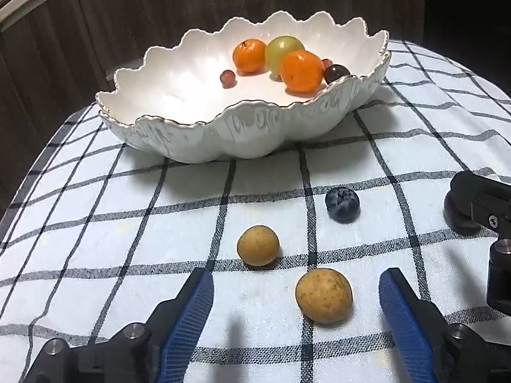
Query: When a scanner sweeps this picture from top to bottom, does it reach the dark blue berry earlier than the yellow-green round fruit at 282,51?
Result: No.
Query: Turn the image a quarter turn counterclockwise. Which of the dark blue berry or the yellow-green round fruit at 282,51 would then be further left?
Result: The yellow-green round fruit.
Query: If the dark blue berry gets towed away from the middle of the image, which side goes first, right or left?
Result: Right.
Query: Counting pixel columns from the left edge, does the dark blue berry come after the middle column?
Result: Yes.
